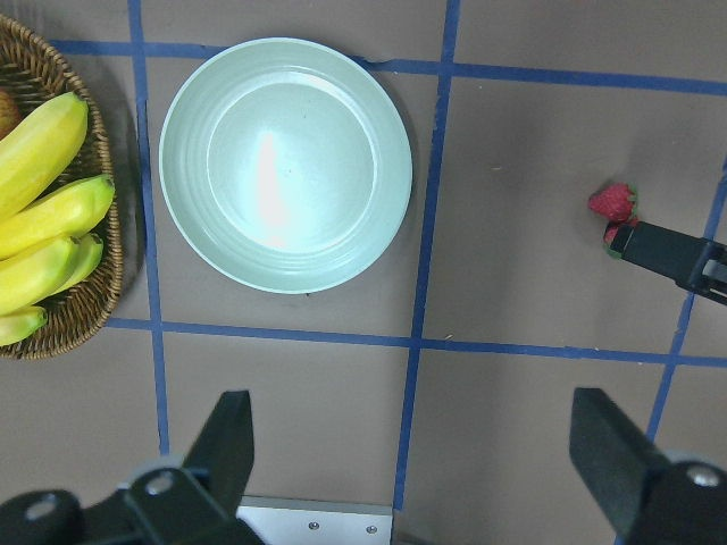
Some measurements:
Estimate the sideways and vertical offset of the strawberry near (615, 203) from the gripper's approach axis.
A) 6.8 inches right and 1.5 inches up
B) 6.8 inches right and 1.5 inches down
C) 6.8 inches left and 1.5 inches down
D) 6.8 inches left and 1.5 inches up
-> A
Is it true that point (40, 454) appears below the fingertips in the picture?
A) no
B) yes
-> B
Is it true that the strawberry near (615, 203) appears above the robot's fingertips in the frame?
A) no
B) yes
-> B
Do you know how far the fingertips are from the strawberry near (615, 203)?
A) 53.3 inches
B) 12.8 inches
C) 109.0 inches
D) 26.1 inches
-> B
